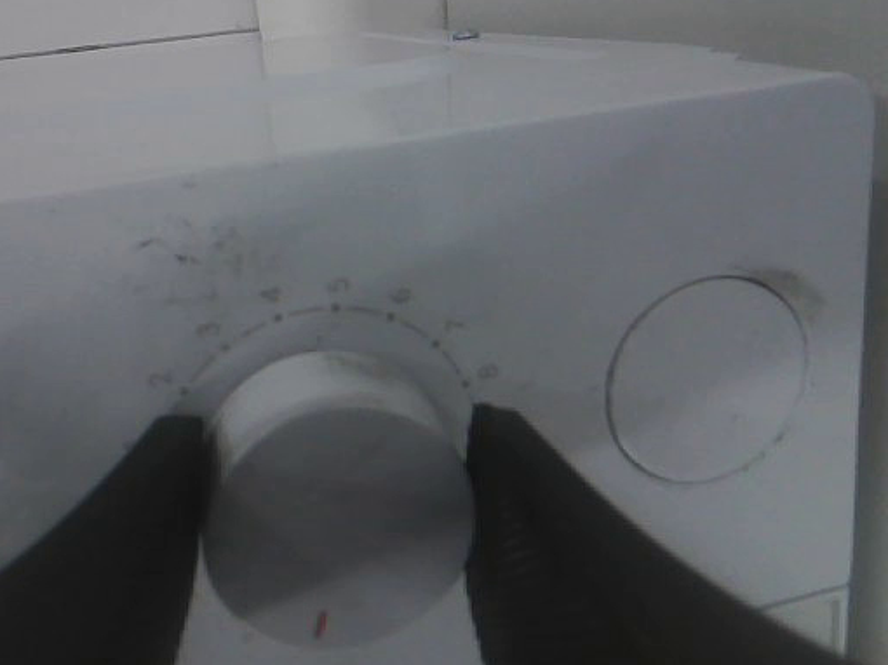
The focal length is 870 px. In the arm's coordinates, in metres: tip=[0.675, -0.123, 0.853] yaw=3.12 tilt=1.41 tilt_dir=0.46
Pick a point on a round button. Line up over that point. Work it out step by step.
Round button: pixel (706, 376)
Going straight down, the gripper lands at: (332, 475)
Gap right in the image ≈ -0.009 m (measured in the arm's xy plane; from this camera angle, the point appears right of the landing spot)
Gap up in the image ≈ -0.005 m (measured in the arm's xy plane; from this camera angle, the point appears above the landing spot)
Image right, in the arm's axes = (cos(yaw), sin(yaw)) = (cos(3.12), sin(3.12)) = (-1.000, 0.022)
Image up, in the arm's axes = (-sin(yaw), cos(yaw)) = (-0.022, -1.000)
Move = gap right × image right + gap up × image up = -0.009 × (-1.000, 0.022) + (-0.005) × (-0.022, -1.000) = (0.009, 0.005) m
Goal = tip + move = (0.675, -0.123) + (0.009, 0.005) = (0.684, -0.118) m
Distance to move = √(0.009² + 0.005²) = 0.010 m
Lined up to begin with (within 0.02 m)? 0.010 < 0.02, so yes
